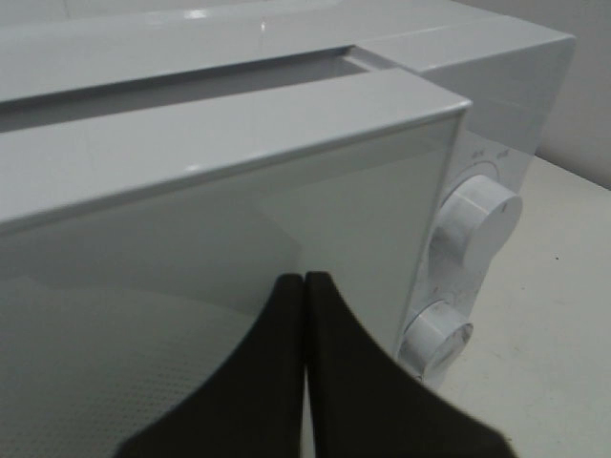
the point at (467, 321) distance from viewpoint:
237 millimeters
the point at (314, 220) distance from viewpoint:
117 millimeters
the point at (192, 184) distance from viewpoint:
91 millimeters
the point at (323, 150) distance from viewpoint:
106 millimeters
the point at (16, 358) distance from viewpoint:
88 millimeters
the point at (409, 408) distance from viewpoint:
64 millimeters
